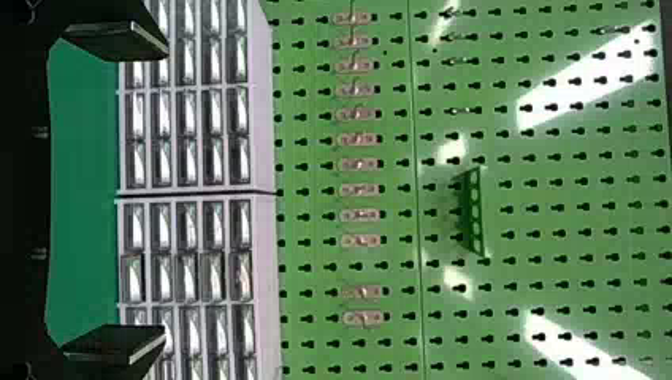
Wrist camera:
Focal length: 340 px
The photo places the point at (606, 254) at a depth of 25.7 in.
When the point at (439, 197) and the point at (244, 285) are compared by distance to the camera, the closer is the point at (244, 285).
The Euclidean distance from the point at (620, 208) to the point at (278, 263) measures 26.5 in.
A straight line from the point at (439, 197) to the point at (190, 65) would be 19.5 in long.
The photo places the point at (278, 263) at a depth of 26.5 in.
